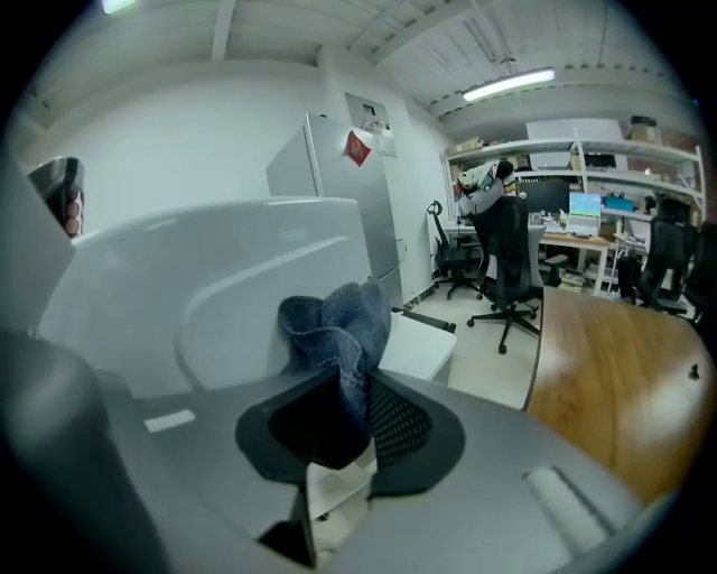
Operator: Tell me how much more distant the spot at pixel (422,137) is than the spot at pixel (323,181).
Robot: 122.6 cm
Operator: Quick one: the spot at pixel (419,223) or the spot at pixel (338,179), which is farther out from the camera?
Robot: the spot at pixel (419,223)
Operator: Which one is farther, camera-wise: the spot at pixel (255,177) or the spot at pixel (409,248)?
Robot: the spot at pixel (409,248)
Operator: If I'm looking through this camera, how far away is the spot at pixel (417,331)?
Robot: 33.2 cm
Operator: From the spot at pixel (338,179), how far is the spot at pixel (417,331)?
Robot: 69.0 cm
